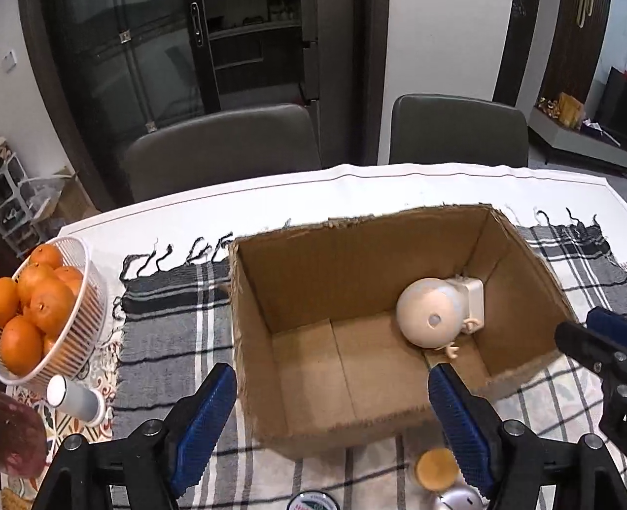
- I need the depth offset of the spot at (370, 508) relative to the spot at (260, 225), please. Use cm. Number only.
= -25.0
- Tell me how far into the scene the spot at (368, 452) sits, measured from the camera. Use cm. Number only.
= 24.3
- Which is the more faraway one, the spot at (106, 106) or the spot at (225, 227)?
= spot at (106, 106)
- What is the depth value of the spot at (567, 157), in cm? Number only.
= 186.6
